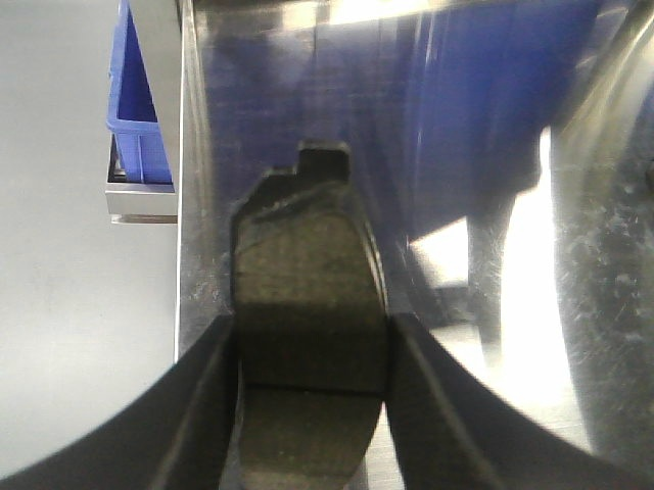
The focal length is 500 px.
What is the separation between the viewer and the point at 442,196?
410 mm

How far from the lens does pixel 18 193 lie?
127.4 cm

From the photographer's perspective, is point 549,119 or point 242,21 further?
point 242,21

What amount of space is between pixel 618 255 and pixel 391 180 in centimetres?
17.5

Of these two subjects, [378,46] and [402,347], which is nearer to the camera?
[402,347]

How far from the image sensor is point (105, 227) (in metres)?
1.243

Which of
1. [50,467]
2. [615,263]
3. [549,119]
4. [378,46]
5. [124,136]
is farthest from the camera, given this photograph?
[124,136]

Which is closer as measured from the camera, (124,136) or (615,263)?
(615,263)

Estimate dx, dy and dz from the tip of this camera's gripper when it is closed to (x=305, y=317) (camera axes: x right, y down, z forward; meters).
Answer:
(-0.002, -0.009, -0.009)

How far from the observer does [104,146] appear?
136.7 cm

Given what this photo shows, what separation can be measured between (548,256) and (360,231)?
32.9cm

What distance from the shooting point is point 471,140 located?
448 millimetres

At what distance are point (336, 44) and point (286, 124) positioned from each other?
0.395 ft

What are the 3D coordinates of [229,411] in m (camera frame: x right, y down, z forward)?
(-0.017, 0.038, 0.101)

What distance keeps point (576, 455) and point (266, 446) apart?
0.239 feet

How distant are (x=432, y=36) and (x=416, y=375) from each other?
492 mm

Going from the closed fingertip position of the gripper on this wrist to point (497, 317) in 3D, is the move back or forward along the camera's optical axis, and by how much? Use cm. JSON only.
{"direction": "forward", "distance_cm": 23.3}

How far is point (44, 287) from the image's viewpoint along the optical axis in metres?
1.146

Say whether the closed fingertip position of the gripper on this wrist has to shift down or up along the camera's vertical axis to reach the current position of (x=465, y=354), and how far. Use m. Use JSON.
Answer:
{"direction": "down", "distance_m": 0.057}

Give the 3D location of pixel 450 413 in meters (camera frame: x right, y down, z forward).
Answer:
(0.021, 0.030, 0.079)

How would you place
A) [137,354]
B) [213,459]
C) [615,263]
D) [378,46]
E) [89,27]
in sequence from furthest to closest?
[89,27]
[137,354]
[378,46]
[615,263]
[213,459]

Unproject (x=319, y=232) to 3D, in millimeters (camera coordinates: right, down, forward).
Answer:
(1, 2, 103)

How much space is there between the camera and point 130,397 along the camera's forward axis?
1.047m

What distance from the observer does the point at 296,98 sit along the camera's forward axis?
1.498 feet

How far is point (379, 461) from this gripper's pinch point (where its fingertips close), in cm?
21.1

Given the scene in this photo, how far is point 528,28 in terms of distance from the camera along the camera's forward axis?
1.794 ft

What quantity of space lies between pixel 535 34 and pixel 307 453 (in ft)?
1.802
